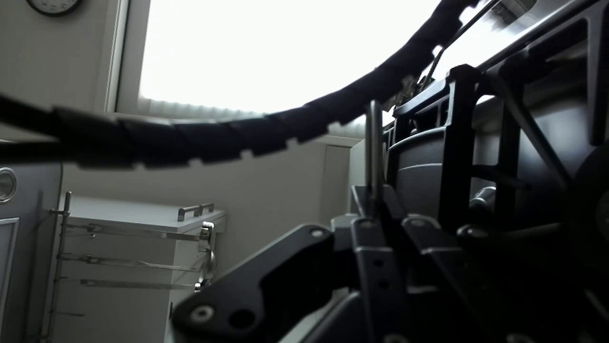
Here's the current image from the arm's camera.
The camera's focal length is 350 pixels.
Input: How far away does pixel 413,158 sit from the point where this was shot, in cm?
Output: 47.2cm.
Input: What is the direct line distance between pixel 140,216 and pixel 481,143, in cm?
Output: 88.2cm.
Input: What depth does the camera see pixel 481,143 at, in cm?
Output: 36.8cm.
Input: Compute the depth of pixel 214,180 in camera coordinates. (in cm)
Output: 152.9cm.
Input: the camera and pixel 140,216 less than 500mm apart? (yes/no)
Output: No.
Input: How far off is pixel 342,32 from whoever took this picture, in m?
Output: 1.718m.
